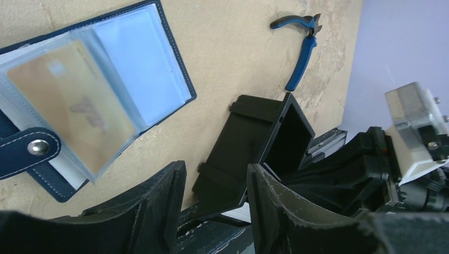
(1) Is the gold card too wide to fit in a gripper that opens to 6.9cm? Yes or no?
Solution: no
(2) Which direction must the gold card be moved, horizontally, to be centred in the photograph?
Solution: right
